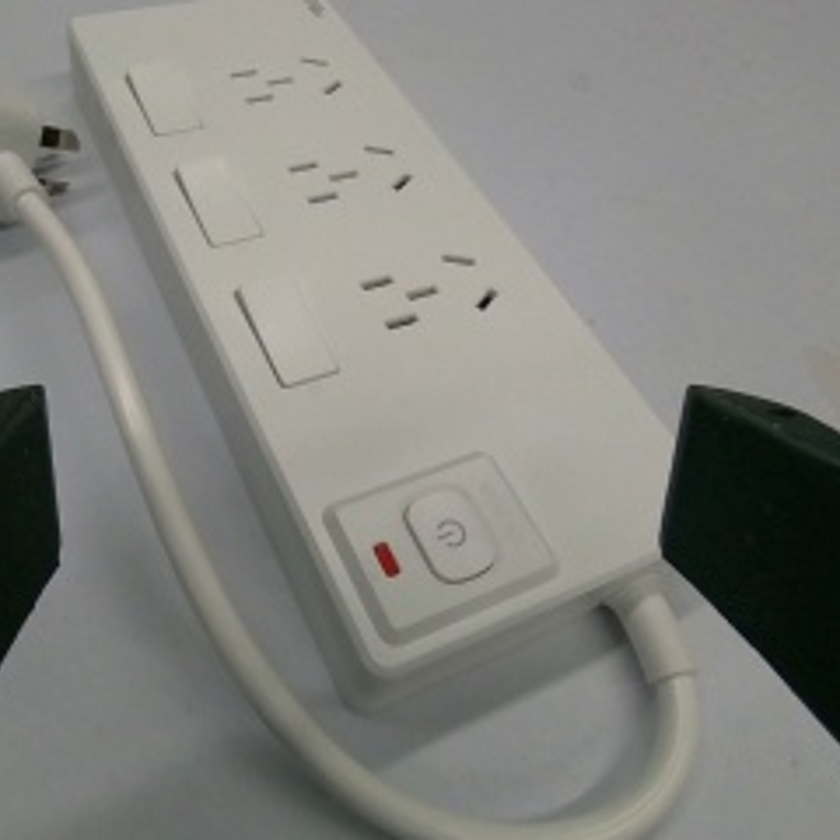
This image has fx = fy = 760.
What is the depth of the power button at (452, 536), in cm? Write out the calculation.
True size ~ 1.8 cm
Edge pixels: (430, 492), (473, 576)
Size in the image = sqrt((473 - 430)**2 + (576 - 492)**2) = 94 px
Depth = focal length * true size / size in the image = 760 * 1.8 / 94 = 14.6 cm
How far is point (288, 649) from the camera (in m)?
0.157
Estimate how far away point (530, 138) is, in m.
0.258
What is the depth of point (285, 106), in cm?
21.5
